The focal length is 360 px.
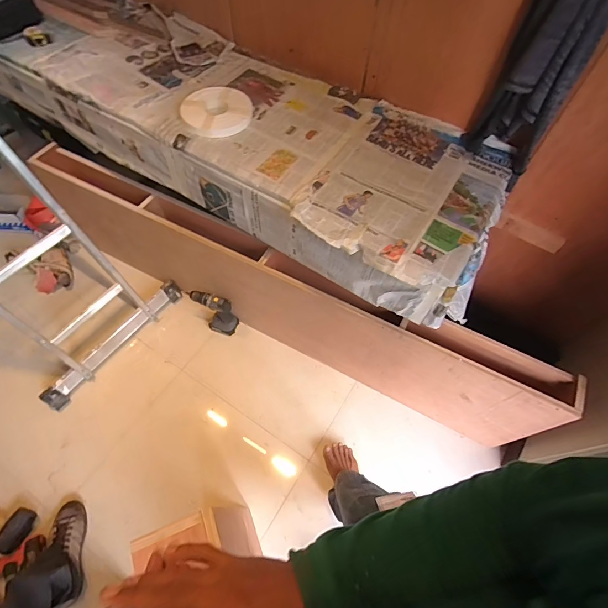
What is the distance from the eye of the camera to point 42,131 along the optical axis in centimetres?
187.2

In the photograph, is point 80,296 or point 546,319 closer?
point 546,319

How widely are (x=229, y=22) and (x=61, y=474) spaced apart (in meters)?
1.561

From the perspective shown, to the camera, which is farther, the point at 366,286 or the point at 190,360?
the point at 190,360

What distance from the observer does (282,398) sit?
1.361m

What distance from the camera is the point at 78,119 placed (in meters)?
1.104

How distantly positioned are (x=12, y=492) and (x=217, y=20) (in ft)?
5.401

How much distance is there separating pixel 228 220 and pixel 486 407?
0.944 m

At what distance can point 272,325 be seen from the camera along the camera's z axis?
141.6 centimetres

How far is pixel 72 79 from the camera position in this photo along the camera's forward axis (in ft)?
3.397

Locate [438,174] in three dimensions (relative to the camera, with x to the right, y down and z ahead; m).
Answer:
(0.331, -0.320, 0.900)

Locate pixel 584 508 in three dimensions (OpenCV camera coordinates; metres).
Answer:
(0.199, 0.145, 0.259)

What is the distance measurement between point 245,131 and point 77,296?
109.8 cm

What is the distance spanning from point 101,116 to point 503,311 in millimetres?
1528

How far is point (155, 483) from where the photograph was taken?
1.226 m

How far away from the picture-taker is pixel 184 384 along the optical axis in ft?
4.588

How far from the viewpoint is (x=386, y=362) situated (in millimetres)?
1203

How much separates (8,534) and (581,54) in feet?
6.155

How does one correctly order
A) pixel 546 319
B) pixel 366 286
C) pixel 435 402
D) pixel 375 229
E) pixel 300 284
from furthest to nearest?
1. pixel 546 319
2. pixel 435 402
3. pixel 300 284
4. pixel 366 286
5. pixel 375 229

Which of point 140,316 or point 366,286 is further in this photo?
point 140,316

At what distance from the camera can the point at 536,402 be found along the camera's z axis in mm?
920

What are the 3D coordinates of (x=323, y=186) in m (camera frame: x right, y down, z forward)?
(0.047, -0.281, 0.872)

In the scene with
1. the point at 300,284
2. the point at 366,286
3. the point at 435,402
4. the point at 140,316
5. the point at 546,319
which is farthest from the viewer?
the point at 140,316
